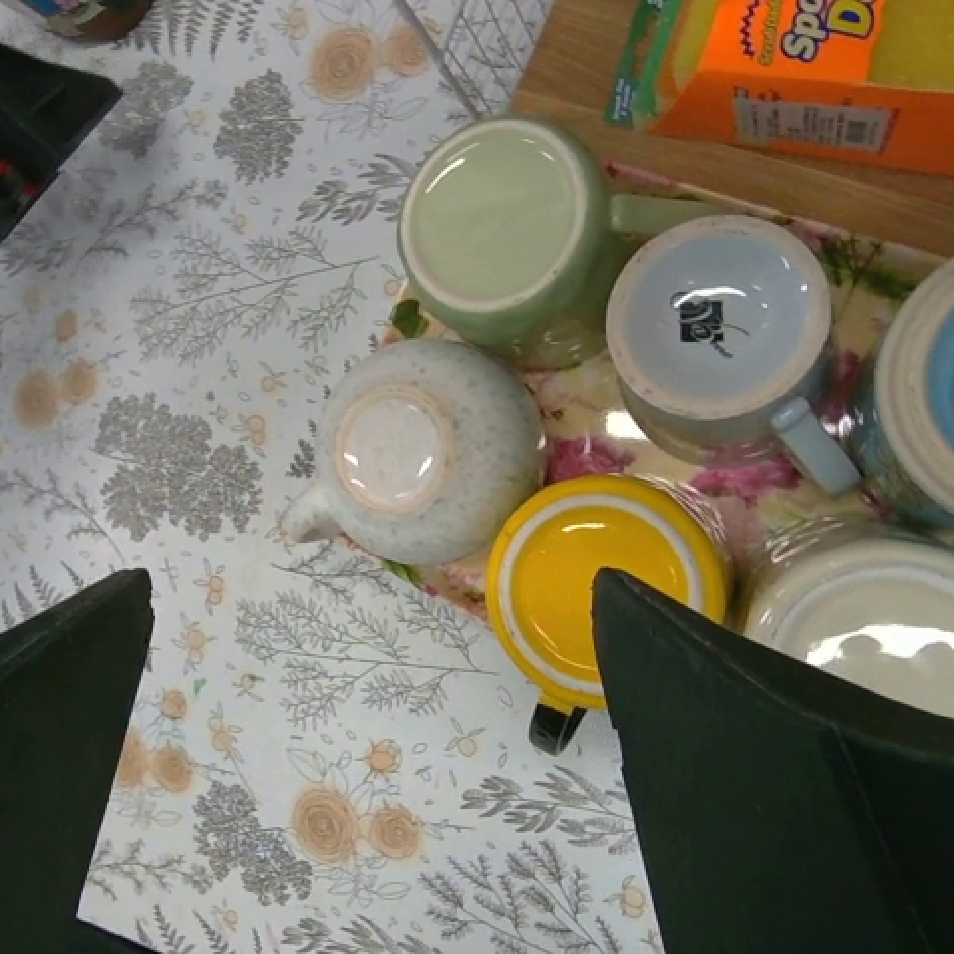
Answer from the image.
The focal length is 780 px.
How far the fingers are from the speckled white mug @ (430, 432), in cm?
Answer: My estimate: 15.5cm.
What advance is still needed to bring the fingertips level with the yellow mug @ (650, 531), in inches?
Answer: 3.0in more.
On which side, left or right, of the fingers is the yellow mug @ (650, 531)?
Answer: Right for the yellow mug @ (650, 531).
